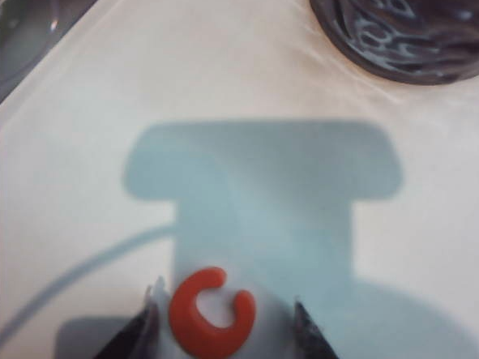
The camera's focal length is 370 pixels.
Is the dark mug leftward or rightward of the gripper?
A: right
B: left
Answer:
A
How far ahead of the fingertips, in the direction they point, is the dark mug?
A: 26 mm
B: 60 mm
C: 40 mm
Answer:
A
